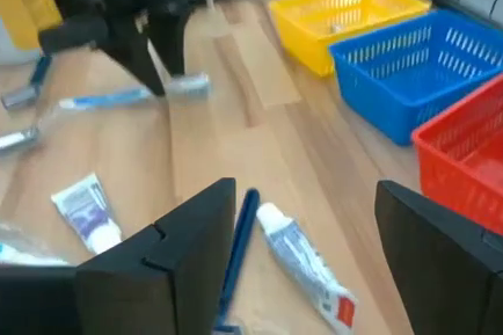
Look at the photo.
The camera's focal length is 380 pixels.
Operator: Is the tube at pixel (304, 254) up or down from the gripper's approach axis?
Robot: down
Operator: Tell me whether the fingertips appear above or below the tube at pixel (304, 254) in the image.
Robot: above
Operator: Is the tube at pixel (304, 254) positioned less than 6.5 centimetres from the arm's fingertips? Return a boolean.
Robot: false
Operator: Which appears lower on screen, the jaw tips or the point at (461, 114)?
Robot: the jaw tips
